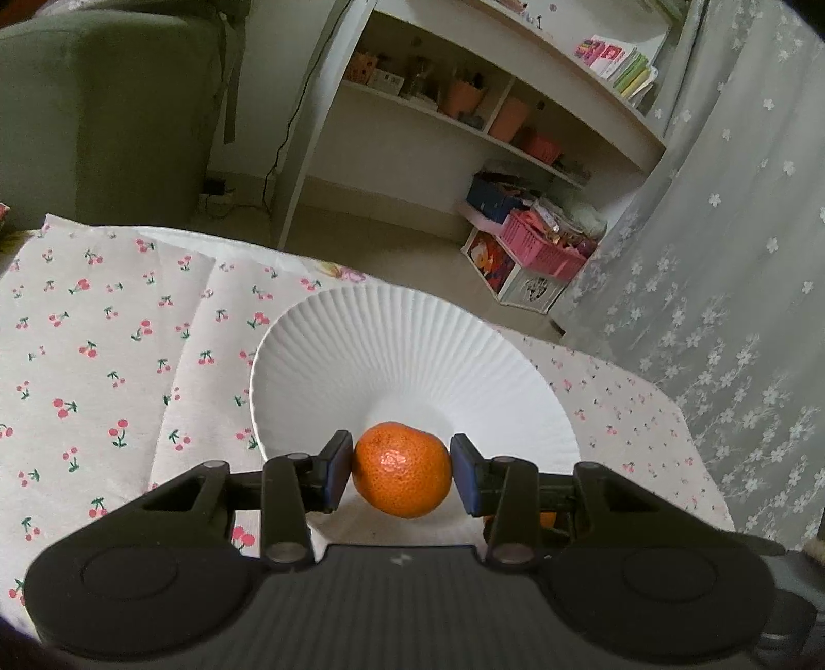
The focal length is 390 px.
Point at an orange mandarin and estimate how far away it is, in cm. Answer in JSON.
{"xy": [400, 477], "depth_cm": 13.4}
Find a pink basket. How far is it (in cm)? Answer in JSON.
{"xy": [541, 248], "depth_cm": 105.0}
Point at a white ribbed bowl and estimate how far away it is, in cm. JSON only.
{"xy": [412, 335], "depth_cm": 27.3}
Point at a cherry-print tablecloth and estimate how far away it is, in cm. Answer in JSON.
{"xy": [94, 361], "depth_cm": 18.0}
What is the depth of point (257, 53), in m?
0.73
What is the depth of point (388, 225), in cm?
129.3
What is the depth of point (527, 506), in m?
0.08
